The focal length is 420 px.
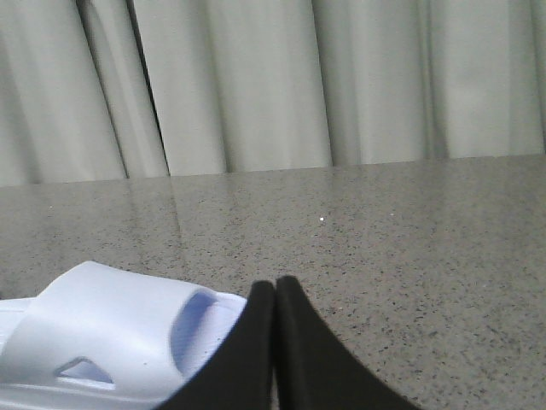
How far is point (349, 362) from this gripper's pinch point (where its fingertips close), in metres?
0.046

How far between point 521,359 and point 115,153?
625 mm

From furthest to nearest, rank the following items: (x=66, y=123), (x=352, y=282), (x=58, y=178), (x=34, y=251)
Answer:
(x=58, y=178), (x=66, y=123), (x=34, y=251), (x=352, y=282)

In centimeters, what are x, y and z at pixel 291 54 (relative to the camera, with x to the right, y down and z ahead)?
(2.1, -19.6, 57.8)

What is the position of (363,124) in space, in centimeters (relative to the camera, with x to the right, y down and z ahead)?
(12.6, -10.4, 60.6)

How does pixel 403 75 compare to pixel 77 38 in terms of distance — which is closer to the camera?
pixel 403 75

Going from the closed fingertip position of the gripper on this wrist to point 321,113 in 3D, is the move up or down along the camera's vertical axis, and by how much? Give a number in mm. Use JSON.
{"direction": "up", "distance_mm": 152}

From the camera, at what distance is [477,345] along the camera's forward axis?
242mm

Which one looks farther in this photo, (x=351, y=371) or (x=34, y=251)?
(x=34, y=251)

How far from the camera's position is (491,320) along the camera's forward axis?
0.856 feet

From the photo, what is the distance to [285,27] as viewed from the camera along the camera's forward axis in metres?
0.569

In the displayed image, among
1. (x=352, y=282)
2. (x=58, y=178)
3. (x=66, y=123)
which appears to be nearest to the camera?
(x=352, y=282)

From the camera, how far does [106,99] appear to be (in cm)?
66.7

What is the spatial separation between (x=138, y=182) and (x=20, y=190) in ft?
0.687

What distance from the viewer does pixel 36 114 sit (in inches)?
27.62

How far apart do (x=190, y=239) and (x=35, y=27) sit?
457mm

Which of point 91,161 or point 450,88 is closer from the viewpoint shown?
point 450,88

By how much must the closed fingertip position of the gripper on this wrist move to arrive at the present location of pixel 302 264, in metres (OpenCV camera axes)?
(0.022, 0.026, 0.237)

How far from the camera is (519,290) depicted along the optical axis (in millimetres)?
286

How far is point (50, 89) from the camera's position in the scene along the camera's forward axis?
2.196 ft

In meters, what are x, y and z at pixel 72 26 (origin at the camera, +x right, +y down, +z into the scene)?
(-0.303, -0.251, 0.626)

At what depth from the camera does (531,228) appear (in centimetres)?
37.1

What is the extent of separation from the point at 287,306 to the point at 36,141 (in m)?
0.756

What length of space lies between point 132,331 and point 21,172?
630 millimetres

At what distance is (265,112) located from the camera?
0.629 meters

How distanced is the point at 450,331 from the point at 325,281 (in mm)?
97

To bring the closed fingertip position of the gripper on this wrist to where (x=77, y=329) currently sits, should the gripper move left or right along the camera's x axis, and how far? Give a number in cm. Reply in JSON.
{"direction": "left", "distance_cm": 10.2}
